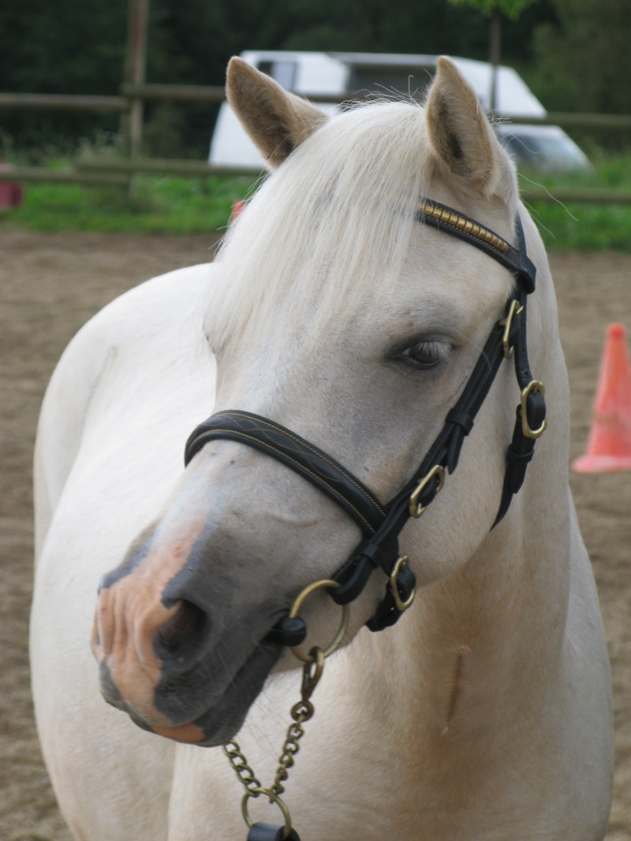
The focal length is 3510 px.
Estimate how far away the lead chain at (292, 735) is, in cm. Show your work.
Endpoints: (312, 647), (284, 840)
Actual size ~ 16.1 cm
Size in pixels = sqrt((312 - 284)**2 + (840 - 647)**2) = 195 px
Distance from the camera = focal length * actual size / size in pixels = 3510 * 16.1 / 195 = 289.8 cm
